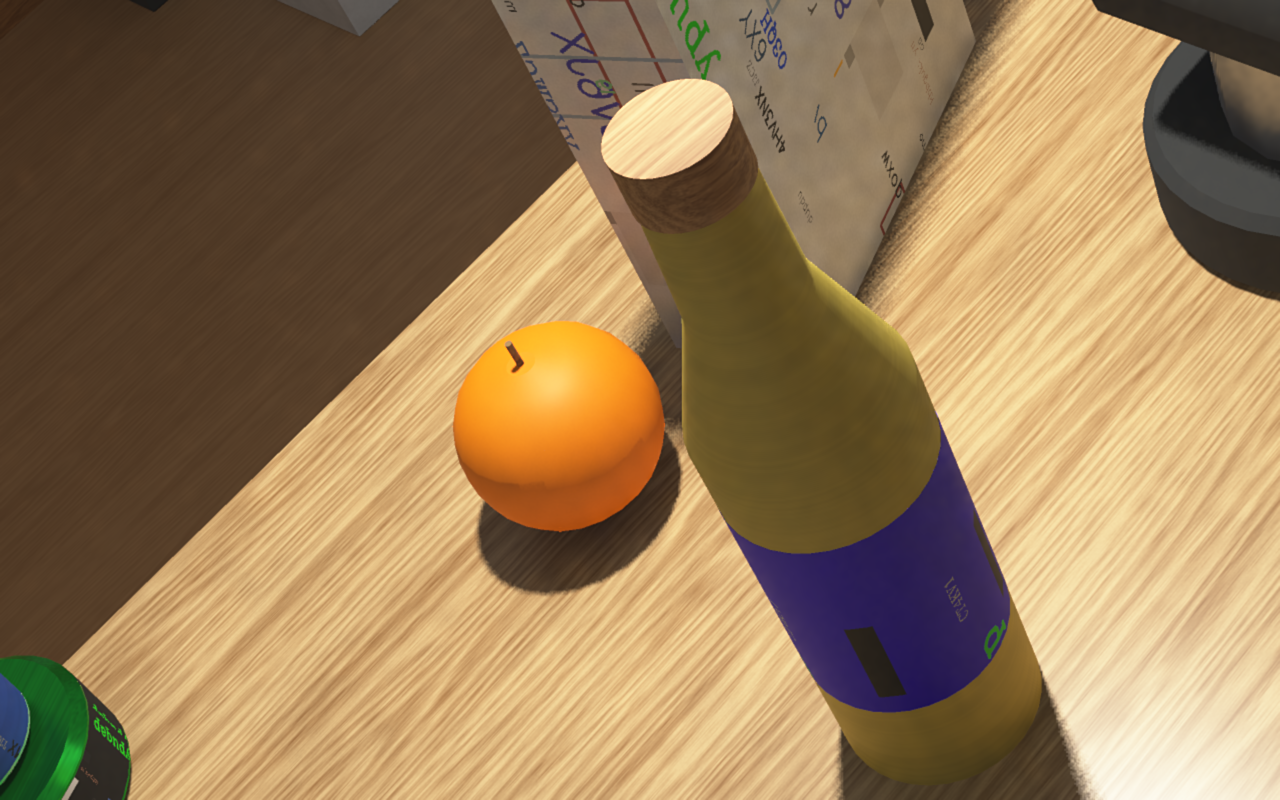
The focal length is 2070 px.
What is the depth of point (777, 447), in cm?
48.1
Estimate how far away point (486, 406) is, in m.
0.66
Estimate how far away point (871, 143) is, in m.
0.71
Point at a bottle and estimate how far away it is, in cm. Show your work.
Location: (825, 456)
Opposite edges: (706, 485), (921, 377)
Size in pixels = √((921 − 706)² + (485 − 377)²) = 241 px
Real size ≈ 5.8 cm
Depth = focal length × real size ÷ size in pixels = 2070 × 5.8 ÷ 241 = 49.8 cm
